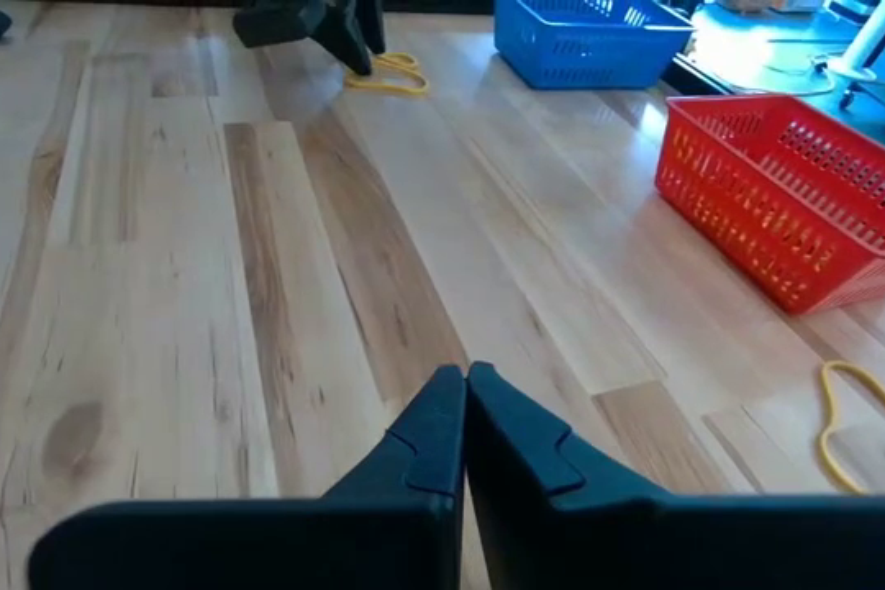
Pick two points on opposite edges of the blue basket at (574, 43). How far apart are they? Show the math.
Real size ≈ 16.2 cm
Opposite edges: (495, 44), (685, 44)
Size in pixels = 685 - 495 = 190 px
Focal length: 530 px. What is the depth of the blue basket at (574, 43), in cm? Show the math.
Distance from the camera = focal length * real size / size in pixels = 530 * 16.2 / 190 = 45.2 cm
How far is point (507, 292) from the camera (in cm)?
26.9
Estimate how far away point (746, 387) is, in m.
0.24
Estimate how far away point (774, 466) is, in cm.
21.6
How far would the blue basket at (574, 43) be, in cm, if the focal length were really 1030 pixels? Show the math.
Distance from the camera = focal length * real size / size in pixels = 1030 * 16.2 / 190 = 87.8 cm
